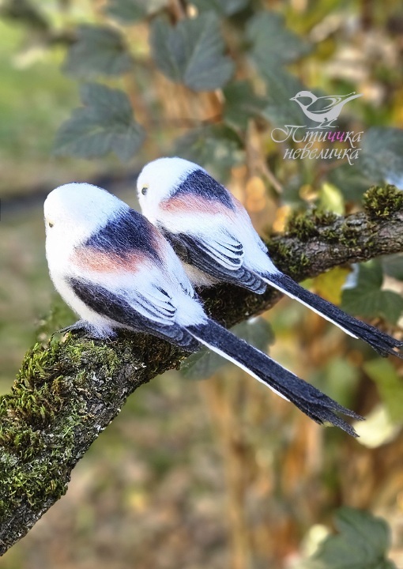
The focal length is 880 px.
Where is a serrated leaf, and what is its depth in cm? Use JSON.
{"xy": [215, 361], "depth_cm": 35.2}
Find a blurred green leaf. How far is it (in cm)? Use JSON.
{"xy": [354, 543], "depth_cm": 44.8}
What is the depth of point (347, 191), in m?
0.430
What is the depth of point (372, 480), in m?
0.606
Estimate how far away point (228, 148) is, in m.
0.449
